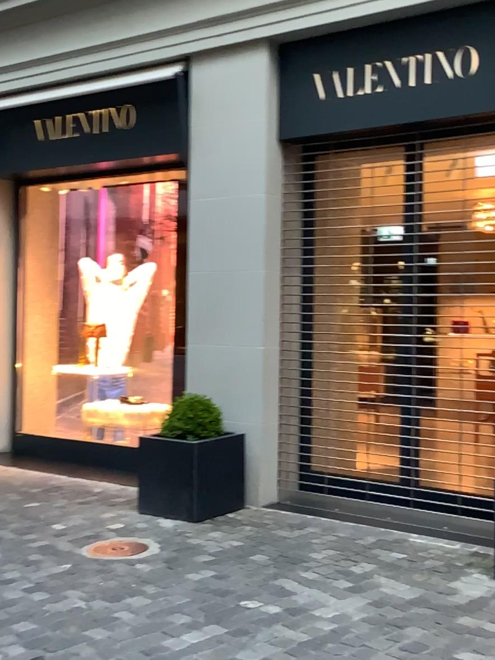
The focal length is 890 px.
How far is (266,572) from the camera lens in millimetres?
4518

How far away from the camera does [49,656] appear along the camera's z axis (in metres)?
3.46

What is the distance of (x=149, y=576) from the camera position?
14.7 feet

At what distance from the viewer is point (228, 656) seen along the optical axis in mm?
3430

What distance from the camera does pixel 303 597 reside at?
4.11 metres
